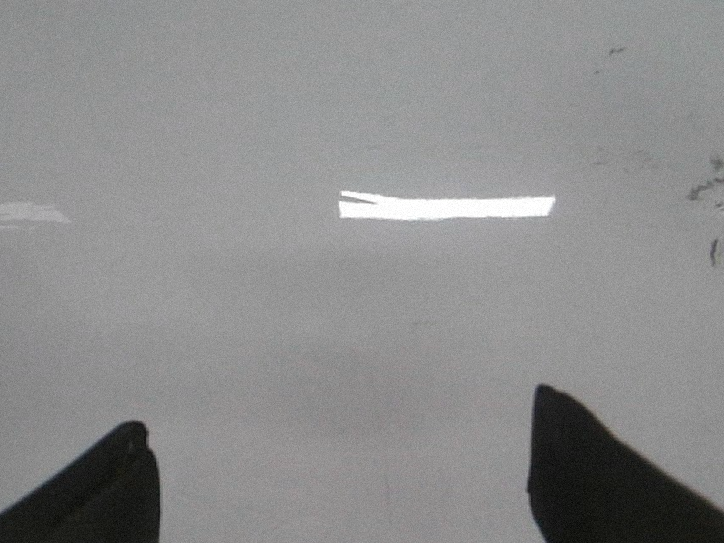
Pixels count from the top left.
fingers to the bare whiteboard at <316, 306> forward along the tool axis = 23.3cm
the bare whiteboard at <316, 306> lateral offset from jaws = Left 1.6cm
